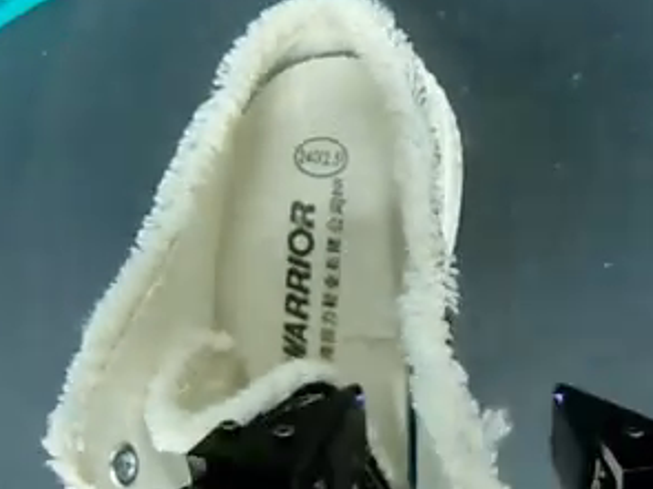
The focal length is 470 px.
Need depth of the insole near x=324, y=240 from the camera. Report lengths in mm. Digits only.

118

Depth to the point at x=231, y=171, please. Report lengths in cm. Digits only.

12.4

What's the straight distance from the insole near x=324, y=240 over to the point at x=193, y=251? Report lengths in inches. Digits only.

1.3

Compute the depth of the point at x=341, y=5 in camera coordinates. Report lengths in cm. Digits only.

11.6

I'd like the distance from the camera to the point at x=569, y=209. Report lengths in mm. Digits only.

144

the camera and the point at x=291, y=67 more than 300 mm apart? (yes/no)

no

